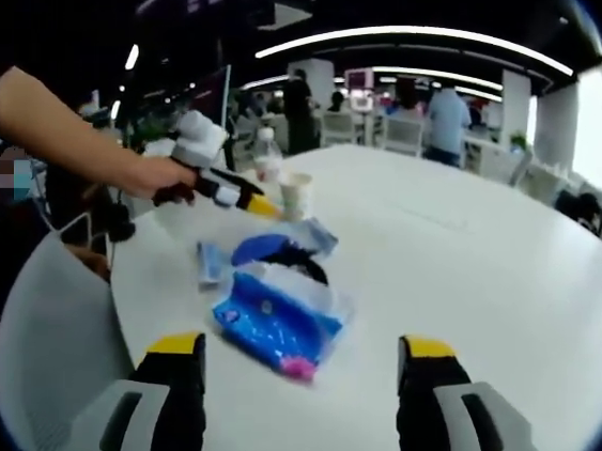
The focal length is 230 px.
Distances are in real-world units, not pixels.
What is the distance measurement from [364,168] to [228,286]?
63.9cm

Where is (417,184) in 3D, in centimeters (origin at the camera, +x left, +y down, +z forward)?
(-36.1, -13.1, 63.1)

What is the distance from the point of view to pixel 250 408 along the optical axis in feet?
0.52

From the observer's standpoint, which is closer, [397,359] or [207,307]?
[397,359]

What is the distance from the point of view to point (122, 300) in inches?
10.66

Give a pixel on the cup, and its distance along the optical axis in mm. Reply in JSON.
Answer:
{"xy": [295, 195], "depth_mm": 419}

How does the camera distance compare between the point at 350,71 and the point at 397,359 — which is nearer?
the point at 397,359

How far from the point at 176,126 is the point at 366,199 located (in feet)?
1.44

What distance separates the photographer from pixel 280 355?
0.20 m

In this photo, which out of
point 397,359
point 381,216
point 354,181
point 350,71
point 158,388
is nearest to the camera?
point 158,388

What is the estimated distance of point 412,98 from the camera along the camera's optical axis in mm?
2551

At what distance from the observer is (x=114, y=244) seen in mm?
420

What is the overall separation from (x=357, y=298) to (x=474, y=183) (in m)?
0.75

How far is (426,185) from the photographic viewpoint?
62.0cm

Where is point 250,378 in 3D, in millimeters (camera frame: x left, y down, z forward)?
(51, 155, 188)

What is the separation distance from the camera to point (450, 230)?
0.40 metres

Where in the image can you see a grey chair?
(52, 330)

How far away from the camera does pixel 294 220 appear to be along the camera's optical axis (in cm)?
45.4

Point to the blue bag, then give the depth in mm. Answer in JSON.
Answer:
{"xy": [277, 320], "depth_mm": 227}

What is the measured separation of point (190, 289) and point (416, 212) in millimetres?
482
